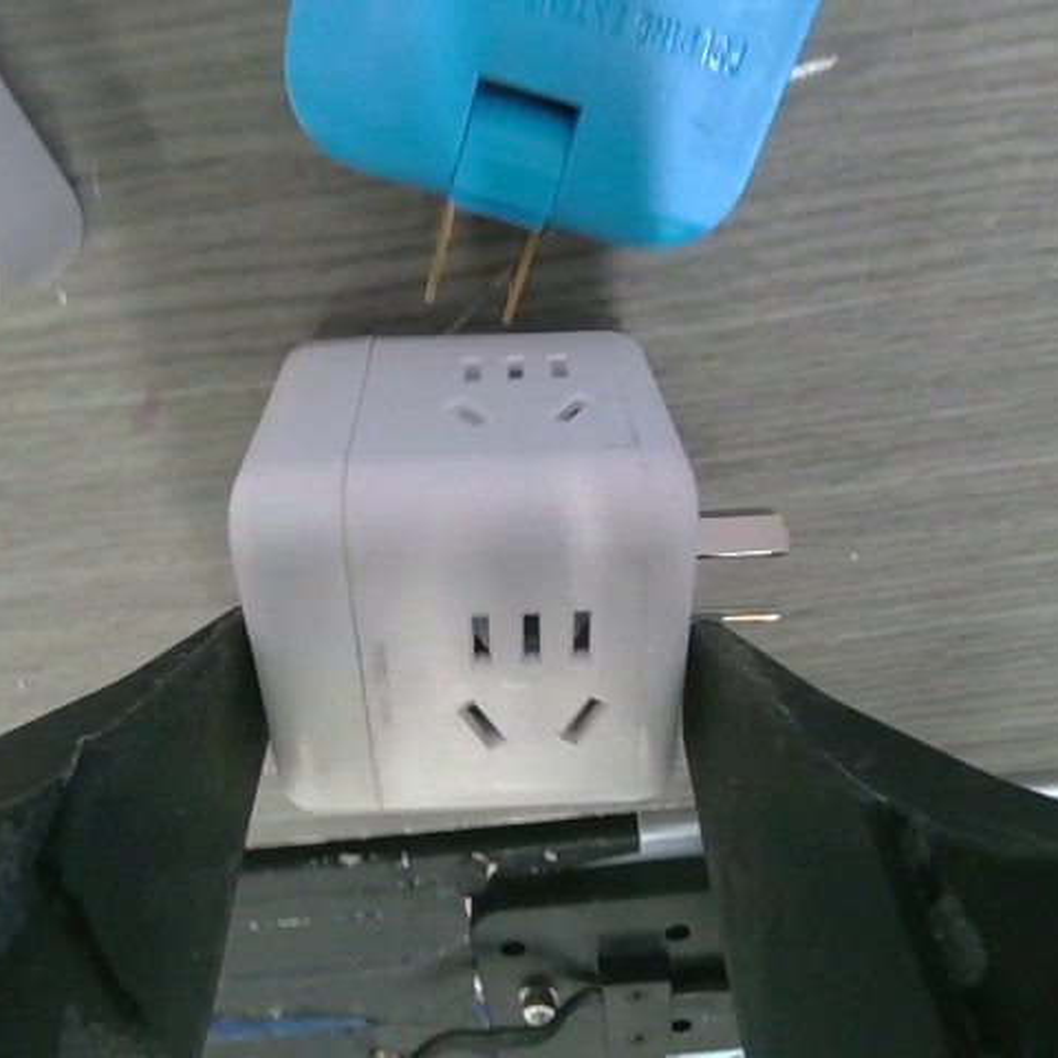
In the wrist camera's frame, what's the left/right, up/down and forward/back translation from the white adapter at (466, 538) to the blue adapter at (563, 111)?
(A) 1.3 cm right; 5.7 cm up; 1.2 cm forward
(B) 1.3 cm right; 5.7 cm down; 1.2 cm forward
(A)
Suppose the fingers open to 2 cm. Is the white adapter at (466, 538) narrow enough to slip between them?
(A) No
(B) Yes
(A)
